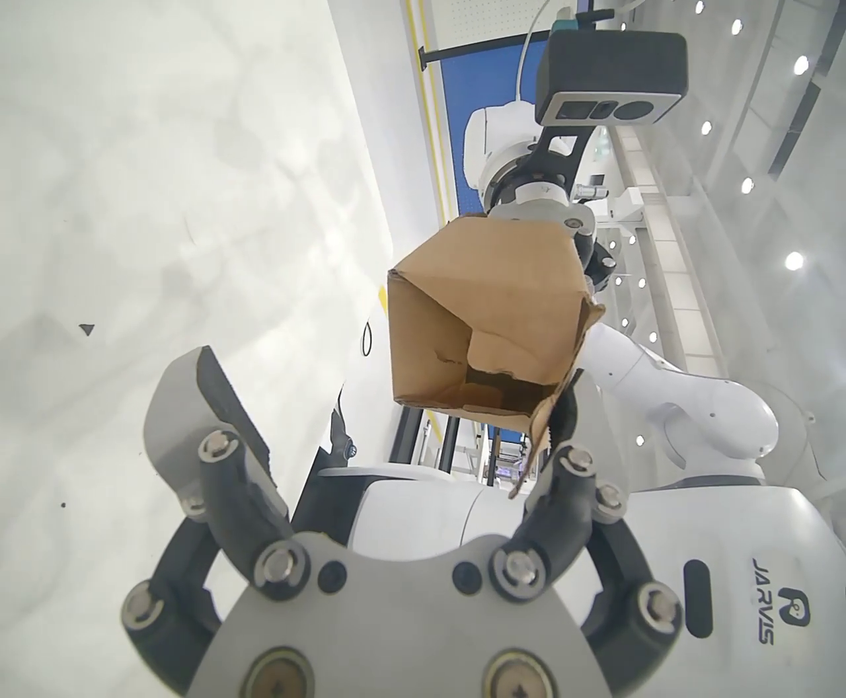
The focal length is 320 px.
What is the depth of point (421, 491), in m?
0.515
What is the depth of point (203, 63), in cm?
22.1
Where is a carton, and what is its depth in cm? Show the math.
Position in the image: (490, 290)
Edge pixels: (387, 285), (582, 343)
Apparent size = sqrt((582 - 387)^2 + (343 - 285)^2) = 203 px
True size ≈ 8.1 cm
Distance = focal length * true size / apparent size = 320 * 8.1 / 203 = 12.8 cm
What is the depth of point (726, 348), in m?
4.090
